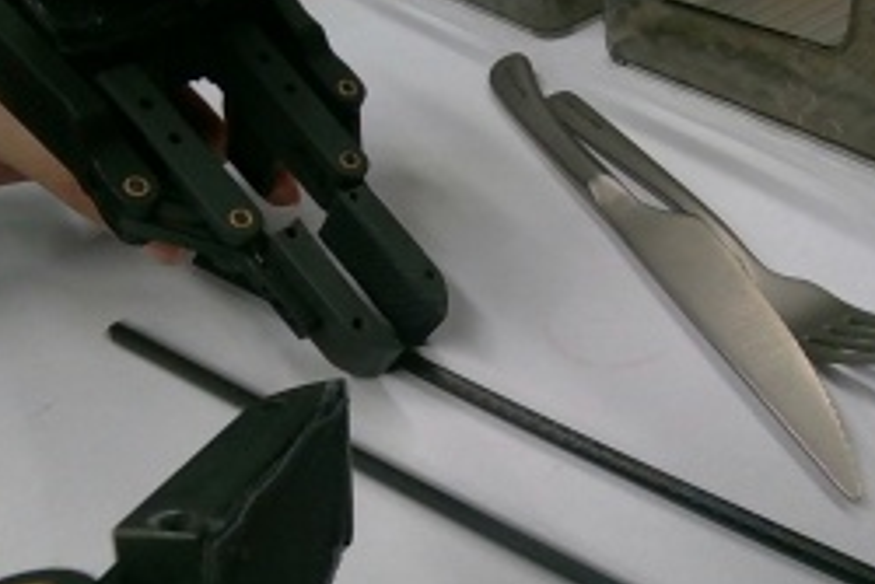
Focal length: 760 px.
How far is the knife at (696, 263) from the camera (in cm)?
21.9
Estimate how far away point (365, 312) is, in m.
0.184
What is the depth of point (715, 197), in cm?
23.4
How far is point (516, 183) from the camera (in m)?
0.256
